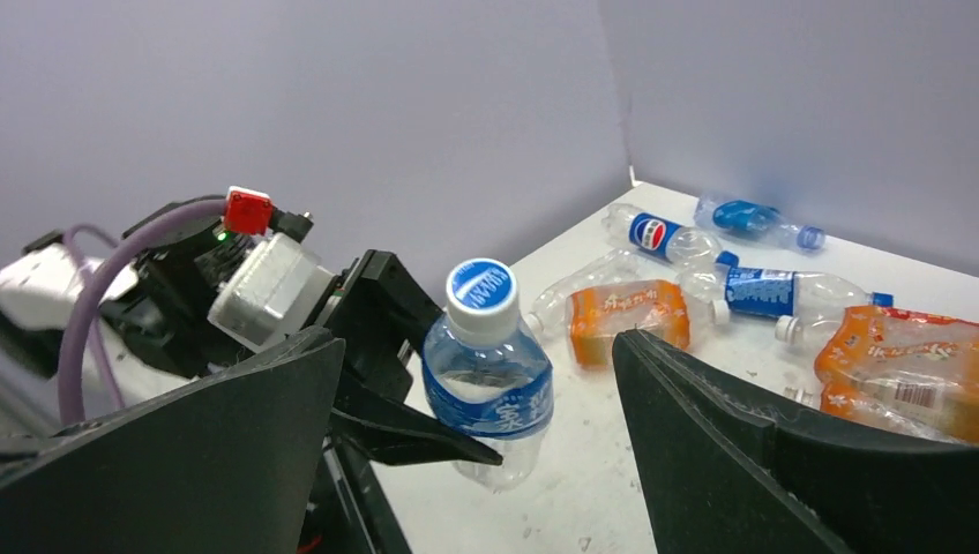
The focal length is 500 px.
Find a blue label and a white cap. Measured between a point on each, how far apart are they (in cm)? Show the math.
Blue label: at (760, 293), depth ≈ 60.1 cm
White cap: at (480, 283), depth ≈ 20.2 cm
Gap in the image plane ≈ 33.3 cm
Depth gap = 60.1 - 20.2 = 39.9 cm
Distance = sqrt(gap in the image plane^2 + depth gap^2) = sqrt(33.3^2 + 39.9^2) = 52.0 cm
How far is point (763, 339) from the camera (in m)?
0.60
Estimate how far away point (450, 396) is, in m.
0.24
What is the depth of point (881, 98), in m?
0.57
